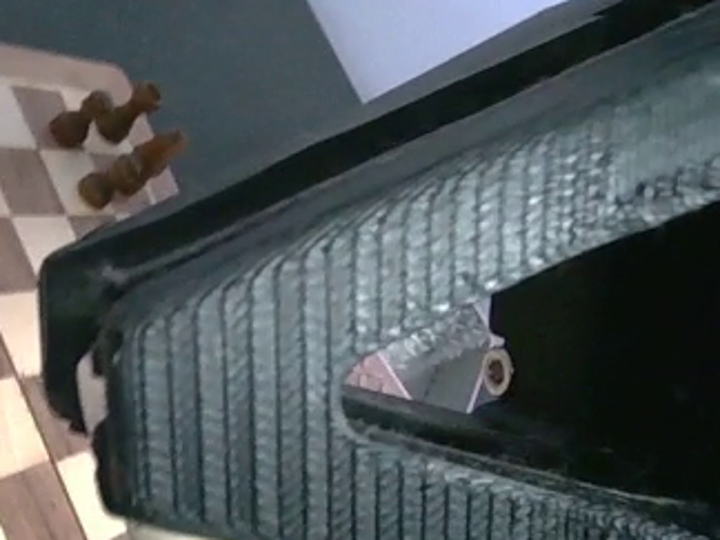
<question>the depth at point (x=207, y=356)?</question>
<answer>5.5 cm</answer>
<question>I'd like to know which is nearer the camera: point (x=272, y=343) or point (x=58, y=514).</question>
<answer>Point (x=272, y=343)</answer>
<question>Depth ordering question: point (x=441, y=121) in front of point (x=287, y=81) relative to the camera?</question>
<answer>Yes</answer>
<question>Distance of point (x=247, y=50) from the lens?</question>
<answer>62.9 cm</answer>
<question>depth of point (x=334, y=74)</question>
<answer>75.2 cm</answer>
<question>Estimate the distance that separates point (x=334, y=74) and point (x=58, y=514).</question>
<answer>54.9 cm</answer>
